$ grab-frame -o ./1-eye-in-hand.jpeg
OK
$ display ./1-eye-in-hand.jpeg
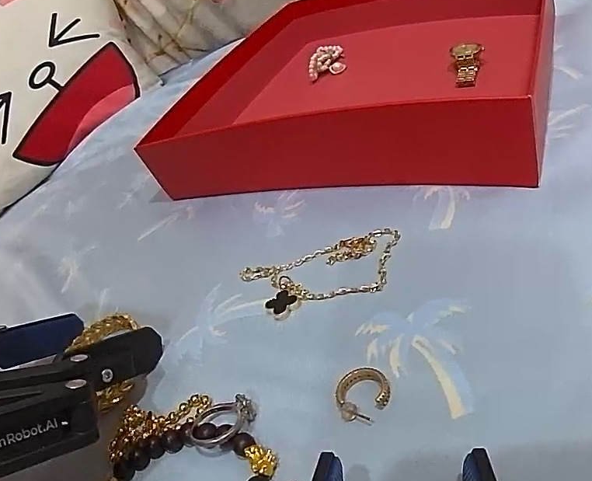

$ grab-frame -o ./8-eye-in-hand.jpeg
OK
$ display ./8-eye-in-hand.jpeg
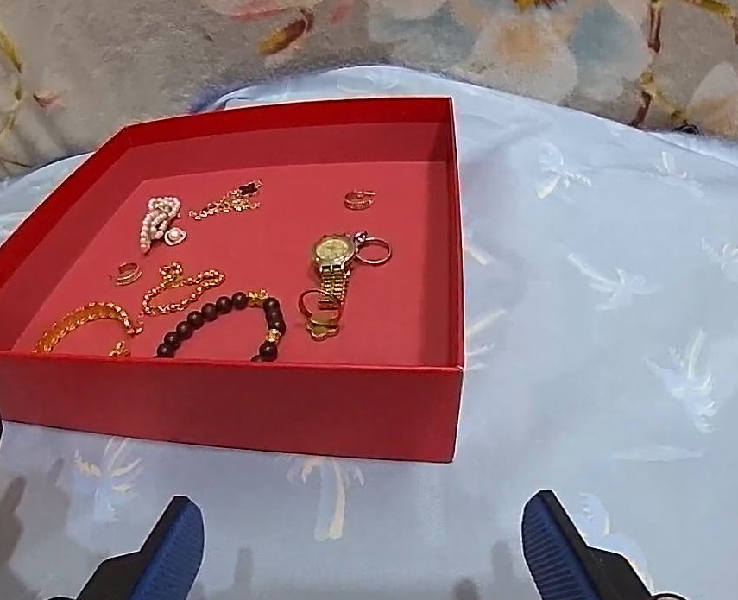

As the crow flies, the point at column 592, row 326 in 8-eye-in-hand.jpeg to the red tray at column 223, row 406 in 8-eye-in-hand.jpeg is 17 cm.
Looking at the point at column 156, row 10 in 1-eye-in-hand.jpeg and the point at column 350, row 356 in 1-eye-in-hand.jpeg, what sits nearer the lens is the point at column 350, row 356 in 1-eye-in-hand.jpeg.
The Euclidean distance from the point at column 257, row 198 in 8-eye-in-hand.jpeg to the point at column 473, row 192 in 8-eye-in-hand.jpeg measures 14 cm.
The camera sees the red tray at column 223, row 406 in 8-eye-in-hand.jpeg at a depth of 17 cm.
